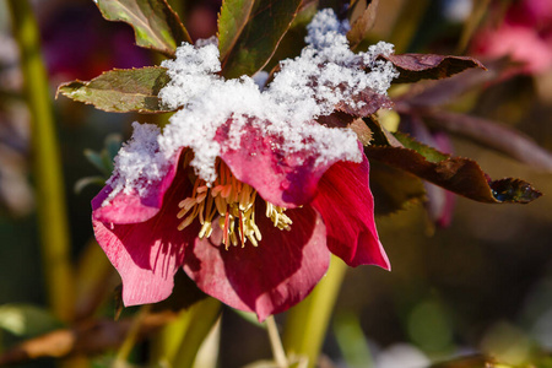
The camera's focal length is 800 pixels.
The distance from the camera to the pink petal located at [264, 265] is 17.0 centimetres.
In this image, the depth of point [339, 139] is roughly 14.7 centimetres.
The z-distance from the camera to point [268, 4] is 15.9 centimetres.
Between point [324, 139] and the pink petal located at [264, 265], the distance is 3.5 centimetres.
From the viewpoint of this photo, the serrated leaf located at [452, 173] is 15.8 centimetres away.
